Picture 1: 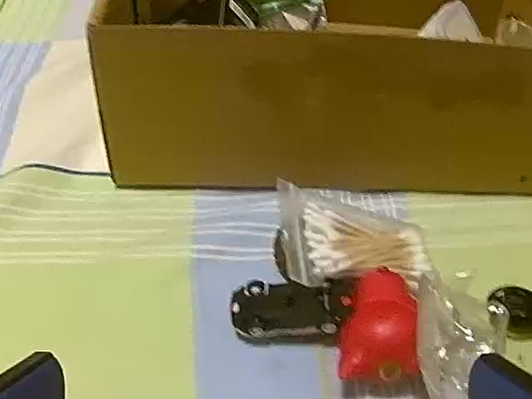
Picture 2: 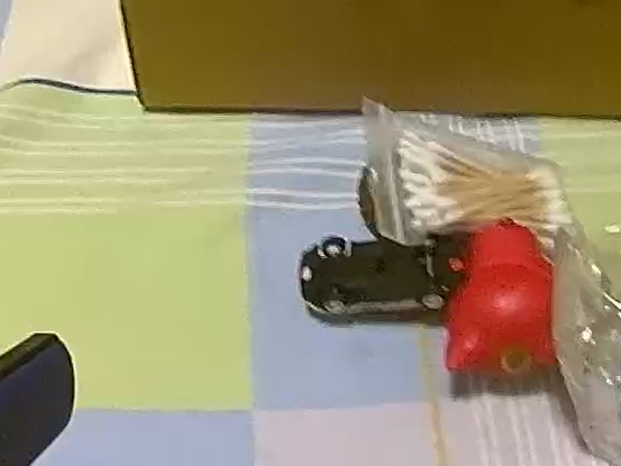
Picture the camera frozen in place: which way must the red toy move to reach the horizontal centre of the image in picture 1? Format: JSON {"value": "left"}
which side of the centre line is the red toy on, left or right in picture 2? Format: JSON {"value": "right"}
